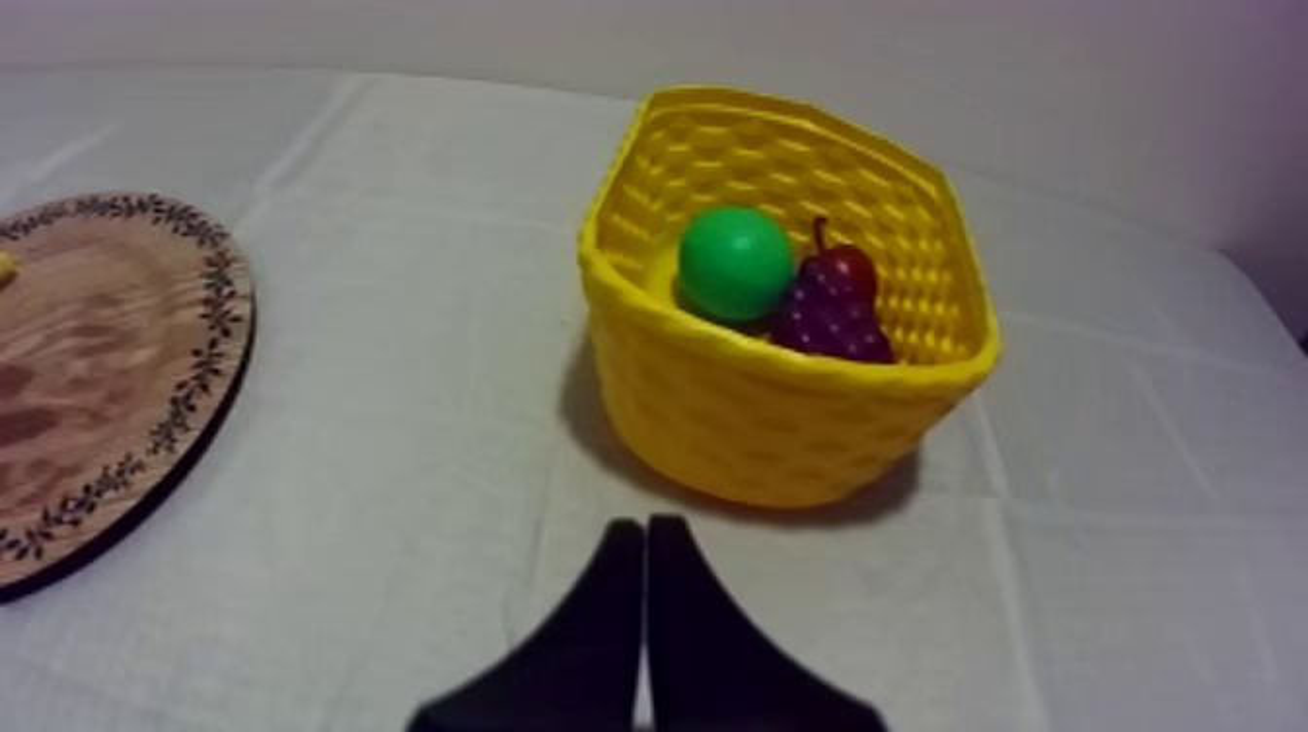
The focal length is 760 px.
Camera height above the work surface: 27 cm
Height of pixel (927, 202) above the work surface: 9 cm
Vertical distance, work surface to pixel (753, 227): 6 cm
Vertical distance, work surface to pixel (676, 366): 8 cm
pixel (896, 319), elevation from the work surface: 4 cm
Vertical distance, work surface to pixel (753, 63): 5 cm
